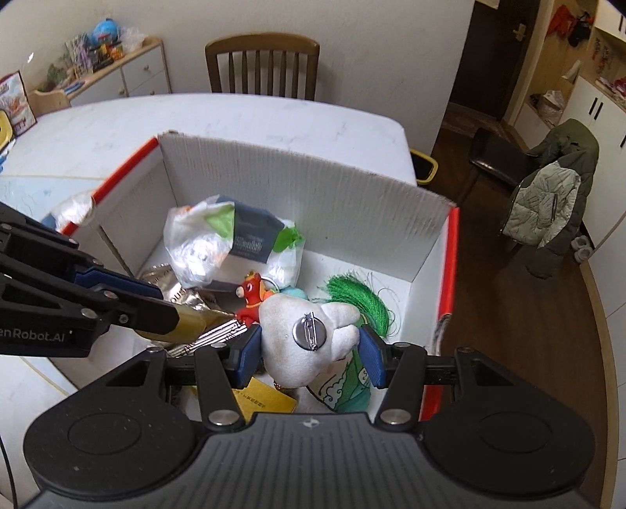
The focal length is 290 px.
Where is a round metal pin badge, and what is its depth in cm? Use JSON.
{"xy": [307, 333], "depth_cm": 13.5}
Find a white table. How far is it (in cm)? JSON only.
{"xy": [274, 118], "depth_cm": 46.4}
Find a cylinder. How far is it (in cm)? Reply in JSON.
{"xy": [192, 323], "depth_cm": 17.2}
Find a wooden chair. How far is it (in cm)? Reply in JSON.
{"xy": [263, 43], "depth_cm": 85.8}
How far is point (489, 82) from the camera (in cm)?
194.8
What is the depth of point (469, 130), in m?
2.033
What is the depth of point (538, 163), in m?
1.010
